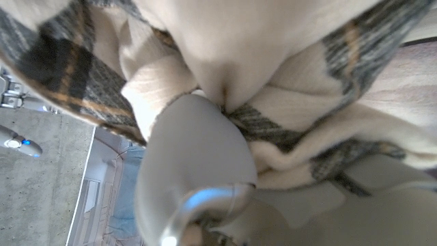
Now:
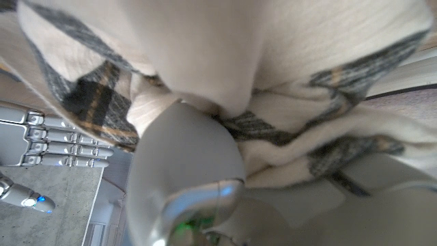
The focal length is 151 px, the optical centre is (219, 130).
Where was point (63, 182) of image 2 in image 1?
[55, 139]
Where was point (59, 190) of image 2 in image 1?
[51, 147]
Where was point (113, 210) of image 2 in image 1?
[107, 169]
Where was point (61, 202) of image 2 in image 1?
[54, 159]
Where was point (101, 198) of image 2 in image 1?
[94, 157]
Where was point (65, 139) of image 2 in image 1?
hidden
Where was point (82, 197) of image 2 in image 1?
[76, 156]
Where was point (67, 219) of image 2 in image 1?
[62, 175]
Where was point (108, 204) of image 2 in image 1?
[102, 163]
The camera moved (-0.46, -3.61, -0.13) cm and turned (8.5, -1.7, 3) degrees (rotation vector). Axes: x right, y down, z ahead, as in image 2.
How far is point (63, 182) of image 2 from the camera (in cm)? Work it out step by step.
Same point in image 1: (55, 139)
Lens distortion: small, but non-square pixels can throw off triangulation
Estimated depth ≈ 64.4 cm
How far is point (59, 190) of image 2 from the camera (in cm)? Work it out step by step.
Same point in image 1: (51, 147)
Lens distortion: small, but non-square pixels can throw off triangulation
Estimated depth ≈ 63.1 cm
